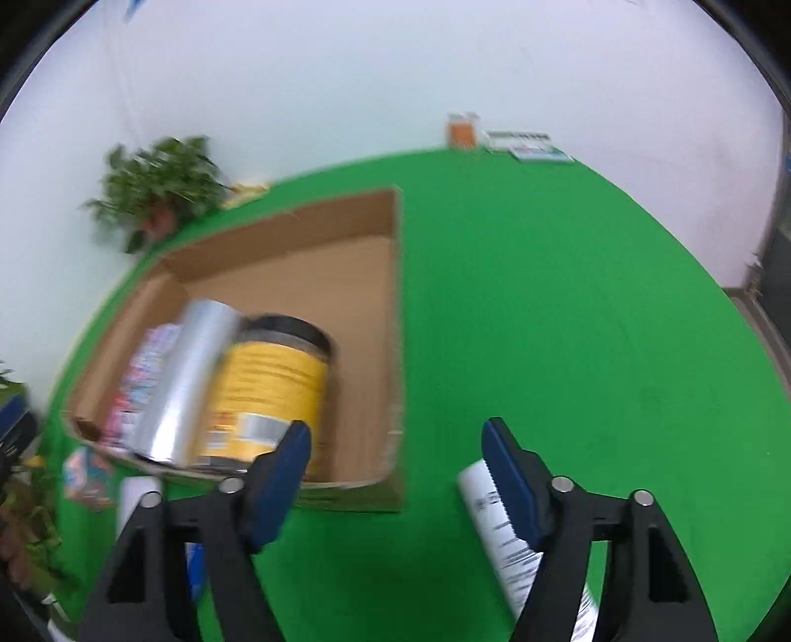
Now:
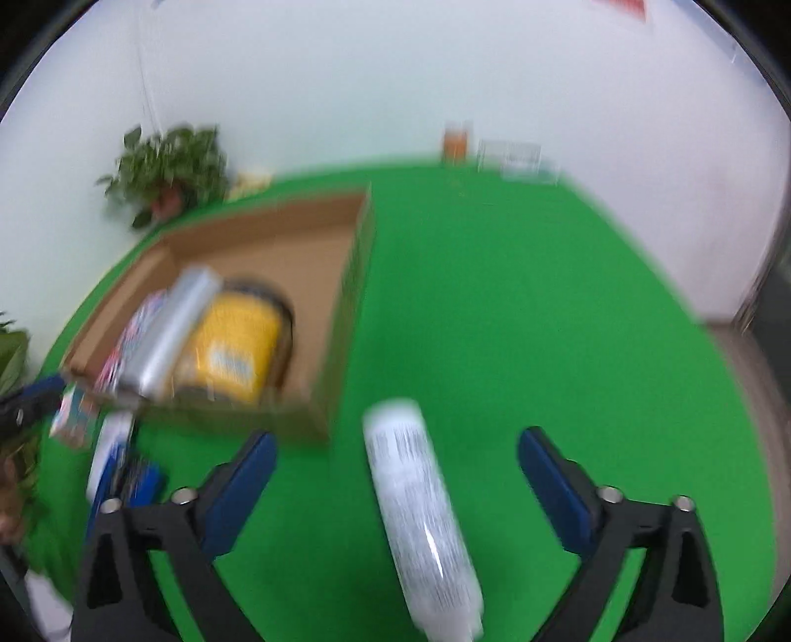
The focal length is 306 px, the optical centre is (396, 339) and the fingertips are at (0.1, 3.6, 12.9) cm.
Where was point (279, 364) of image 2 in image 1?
[328, 411]
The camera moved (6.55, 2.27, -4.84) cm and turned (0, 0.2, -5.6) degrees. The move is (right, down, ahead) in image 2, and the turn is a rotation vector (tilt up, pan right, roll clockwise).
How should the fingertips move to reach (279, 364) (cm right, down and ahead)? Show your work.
Same point in image 1: (328, 411)
Lens distortion: too large to triangulate
Depth by eye ≈ 28.0 cm
Right of the camera ≈ -11.3 cm
Down from the camera ≈ 2.4 cm
From the fingertips = (right, down, depth) - fingertips = (-11.3, 2.4, 28.0) - (0.1, 3.6, 12.9) = (-11.4, -1.2, 15.1) cm
Would closing now pinch that exact spot? no
